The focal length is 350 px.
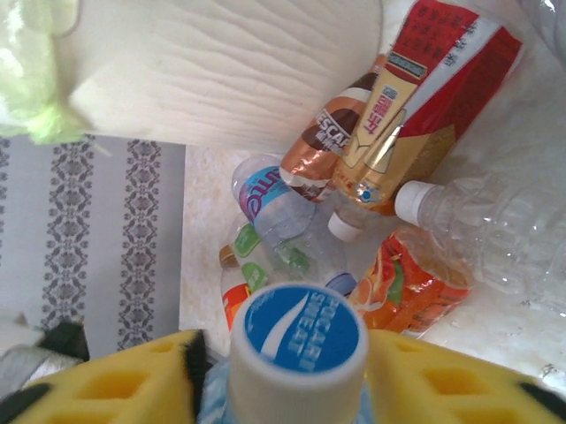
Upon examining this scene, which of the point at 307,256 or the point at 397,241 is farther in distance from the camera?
the point at 307,256

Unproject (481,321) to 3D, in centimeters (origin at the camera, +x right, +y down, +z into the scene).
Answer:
(13.7, 7.3, 23.8)

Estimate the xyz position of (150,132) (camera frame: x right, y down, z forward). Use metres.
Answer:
(-0.102, -0.065, 0.267)

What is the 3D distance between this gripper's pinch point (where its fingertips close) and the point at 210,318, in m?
0.531

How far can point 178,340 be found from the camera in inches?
3.28

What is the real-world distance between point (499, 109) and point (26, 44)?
28.7cm

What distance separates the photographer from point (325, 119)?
0.297 m

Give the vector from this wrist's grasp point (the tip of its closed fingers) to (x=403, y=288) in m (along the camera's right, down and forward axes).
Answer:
(0.076, 0.011, 0.129)

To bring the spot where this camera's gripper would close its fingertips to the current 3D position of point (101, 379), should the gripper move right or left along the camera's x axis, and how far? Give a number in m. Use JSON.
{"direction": "left", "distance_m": 0.037}

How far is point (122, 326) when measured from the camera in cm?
71.1

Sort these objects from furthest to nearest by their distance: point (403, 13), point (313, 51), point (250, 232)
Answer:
1. point (250, 232)
2. point (403, 13)
3. point (313, 51)

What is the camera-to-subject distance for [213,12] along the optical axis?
22.6 centimetres

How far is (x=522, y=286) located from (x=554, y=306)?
1.9 centimetres

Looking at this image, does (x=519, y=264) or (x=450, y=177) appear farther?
(x=450, y=177)

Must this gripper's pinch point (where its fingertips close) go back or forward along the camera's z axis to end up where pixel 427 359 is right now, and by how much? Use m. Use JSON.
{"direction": "back", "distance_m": 0.021}

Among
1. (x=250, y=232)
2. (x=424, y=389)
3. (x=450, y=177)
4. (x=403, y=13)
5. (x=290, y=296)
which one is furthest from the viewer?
(x=250, y=232)

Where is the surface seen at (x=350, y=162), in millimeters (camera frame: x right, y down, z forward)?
(50, -40, 261)

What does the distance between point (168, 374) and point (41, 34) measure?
0.197 metres

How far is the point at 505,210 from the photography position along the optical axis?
23.0cm

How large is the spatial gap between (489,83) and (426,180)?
74 millimetres

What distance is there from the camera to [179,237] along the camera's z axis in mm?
792

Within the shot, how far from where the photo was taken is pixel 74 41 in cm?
18.9

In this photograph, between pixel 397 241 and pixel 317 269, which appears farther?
pixel 317 269

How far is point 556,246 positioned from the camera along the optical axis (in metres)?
0.206

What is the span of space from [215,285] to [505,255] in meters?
0.451

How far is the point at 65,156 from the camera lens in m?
0.670

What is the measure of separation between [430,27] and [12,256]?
72.4 cm
